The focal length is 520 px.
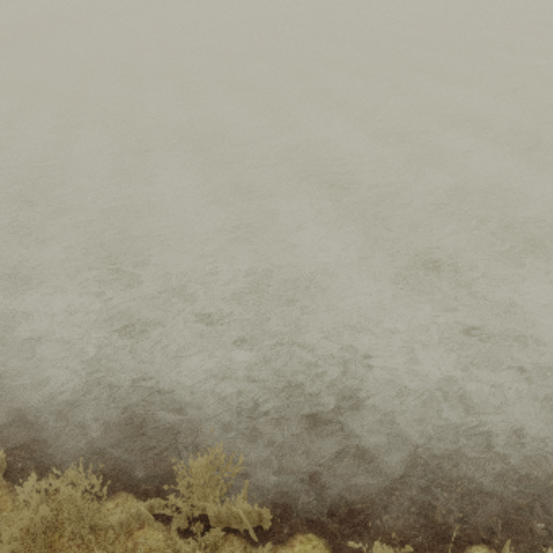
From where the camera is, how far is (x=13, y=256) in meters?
10.1

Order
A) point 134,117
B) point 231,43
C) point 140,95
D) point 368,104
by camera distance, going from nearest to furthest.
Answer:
point 368,104 < point 134,117 < point 140,95 < point 231,43

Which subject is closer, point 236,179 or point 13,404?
point 13,404

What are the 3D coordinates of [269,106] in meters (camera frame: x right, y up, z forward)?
(-0.29, 5.79, 19.63)

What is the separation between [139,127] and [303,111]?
5539 mm

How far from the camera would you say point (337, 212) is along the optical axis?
10.8 metres

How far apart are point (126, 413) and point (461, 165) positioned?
32.3ft

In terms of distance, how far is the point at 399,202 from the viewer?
10972 millimetres

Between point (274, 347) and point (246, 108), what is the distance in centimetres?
1452

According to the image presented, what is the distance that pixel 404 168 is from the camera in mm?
12719

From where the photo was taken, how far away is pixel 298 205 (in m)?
11.3

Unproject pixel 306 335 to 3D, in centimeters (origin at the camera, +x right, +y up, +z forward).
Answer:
(41, -84, 708)

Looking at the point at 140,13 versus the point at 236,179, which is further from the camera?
the point at 140,13

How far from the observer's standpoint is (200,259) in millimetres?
9473

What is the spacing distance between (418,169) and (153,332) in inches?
308

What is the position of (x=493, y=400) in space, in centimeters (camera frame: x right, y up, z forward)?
(240, -140, 566)

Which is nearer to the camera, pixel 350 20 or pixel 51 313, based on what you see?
pixel 51 313

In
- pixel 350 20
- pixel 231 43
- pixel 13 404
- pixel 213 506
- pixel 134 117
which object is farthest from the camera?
pixel 350 20

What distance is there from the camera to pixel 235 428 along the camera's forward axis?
5.53 m

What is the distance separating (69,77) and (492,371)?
29716 mm

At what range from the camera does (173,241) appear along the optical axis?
10.2 meters

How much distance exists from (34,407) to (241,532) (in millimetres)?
3294
